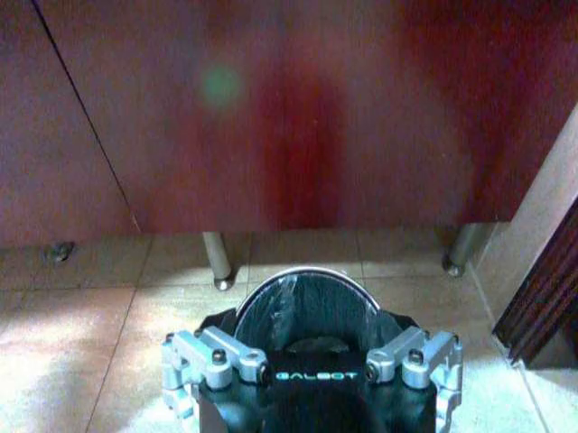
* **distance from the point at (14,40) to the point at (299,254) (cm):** 63.4
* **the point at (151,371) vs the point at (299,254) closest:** point at (151,371)
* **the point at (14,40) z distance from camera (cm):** 41.0
